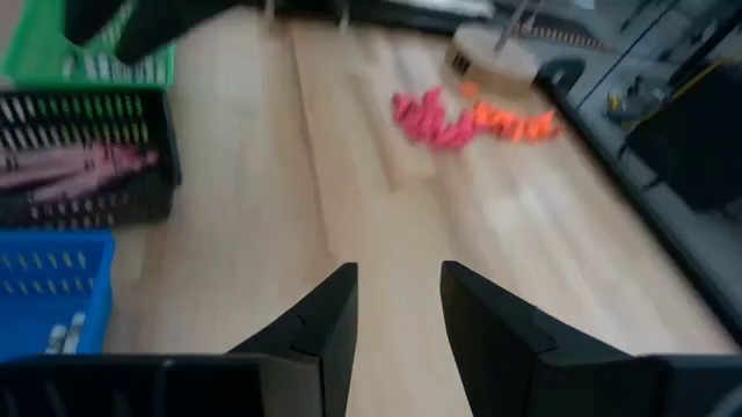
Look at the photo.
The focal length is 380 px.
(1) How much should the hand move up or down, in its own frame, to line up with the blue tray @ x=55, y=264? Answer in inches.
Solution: 2.0 in down.
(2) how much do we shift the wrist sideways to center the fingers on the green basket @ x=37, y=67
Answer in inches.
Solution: 11.2 in left.
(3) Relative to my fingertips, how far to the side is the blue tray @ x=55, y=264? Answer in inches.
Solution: 7.6 in left.
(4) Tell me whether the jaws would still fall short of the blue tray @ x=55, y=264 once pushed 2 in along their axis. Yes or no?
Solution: Yes.
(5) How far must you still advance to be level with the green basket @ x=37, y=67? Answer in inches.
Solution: Approximately 9.2 in.
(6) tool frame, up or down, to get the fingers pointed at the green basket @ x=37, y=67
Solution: Up.
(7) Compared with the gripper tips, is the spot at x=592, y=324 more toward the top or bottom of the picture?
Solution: Bottom.
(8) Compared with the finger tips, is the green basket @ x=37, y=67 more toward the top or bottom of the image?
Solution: Top.
